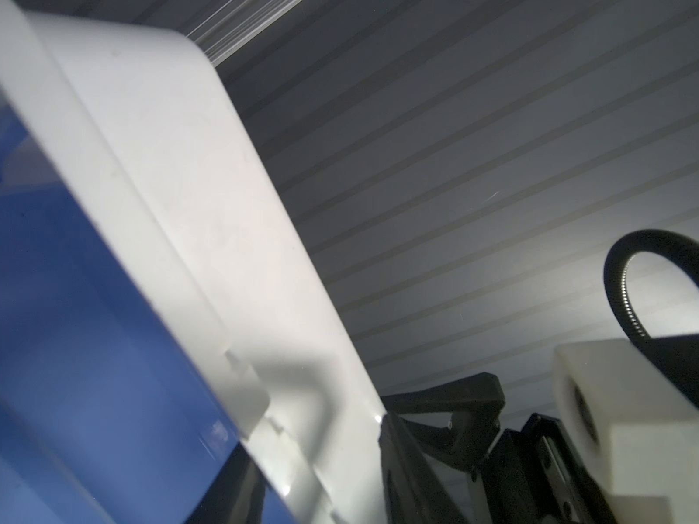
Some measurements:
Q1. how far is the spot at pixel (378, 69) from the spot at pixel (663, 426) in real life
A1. 464 mm.

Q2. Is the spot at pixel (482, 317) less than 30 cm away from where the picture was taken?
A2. Nope.

